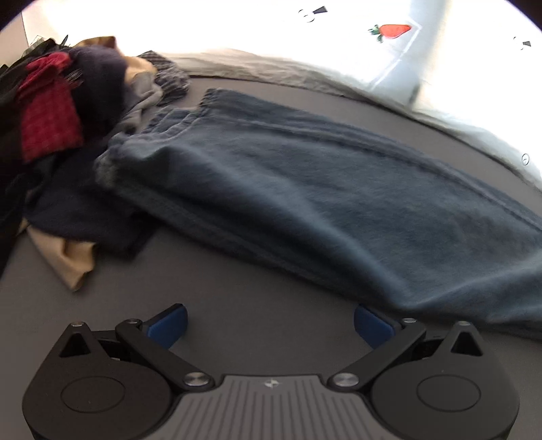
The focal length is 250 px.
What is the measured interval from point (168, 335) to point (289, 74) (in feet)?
1.51

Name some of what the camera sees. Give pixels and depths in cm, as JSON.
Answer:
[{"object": "grey table", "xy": [237, 291], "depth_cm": 16.3}, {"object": "pale cloth", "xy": [271, 74], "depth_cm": 38.9}]

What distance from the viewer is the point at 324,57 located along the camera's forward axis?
347mm

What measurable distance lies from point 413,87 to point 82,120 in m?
0.51

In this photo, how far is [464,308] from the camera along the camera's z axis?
14.4 cm

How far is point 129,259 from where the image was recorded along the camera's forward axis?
0.554ft

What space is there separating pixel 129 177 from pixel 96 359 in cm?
14.9

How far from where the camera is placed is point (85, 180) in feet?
0.63

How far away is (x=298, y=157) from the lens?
0.23 meters

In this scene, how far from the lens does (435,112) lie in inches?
13.96

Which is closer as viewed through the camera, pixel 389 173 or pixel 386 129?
pixel 389 173

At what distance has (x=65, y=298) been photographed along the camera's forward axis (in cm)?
14.3

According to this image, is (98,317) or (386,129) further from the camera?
(386,129)

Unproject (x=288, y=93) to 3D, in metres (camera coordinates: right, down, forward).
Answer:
(0.031, -0.253, 0.367)

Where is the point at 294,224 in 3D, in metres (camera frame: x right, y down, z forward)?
(0.015, -0.012, 0.150)

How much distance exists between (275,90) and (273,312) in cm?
37.4

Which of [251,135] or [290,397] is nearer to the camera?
[290,397]

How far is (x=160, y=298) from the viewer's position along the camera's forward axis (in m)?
0.15
